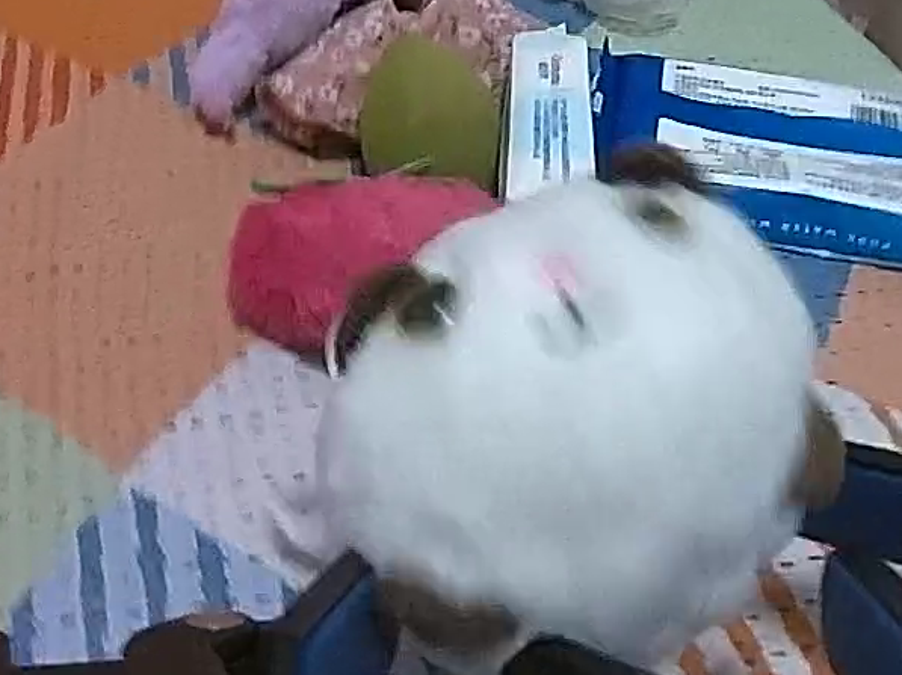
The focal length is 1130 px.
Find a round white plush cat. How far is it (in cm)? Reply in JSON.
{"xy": [571, 428], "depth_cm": 13.7}
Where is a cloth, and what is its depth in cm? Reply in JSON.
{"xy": [43, 215], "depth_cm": 28.8}
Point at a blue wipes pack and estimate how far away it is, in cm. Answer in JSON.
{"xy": [816, 157], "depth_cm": 33.0}
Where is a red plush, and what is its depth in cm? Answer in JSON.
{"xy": [318, 263], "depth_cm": 24.5}
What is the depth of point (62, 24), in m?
0.369
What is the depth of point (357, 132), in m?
0.313
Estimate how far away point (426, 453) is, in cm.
13.9
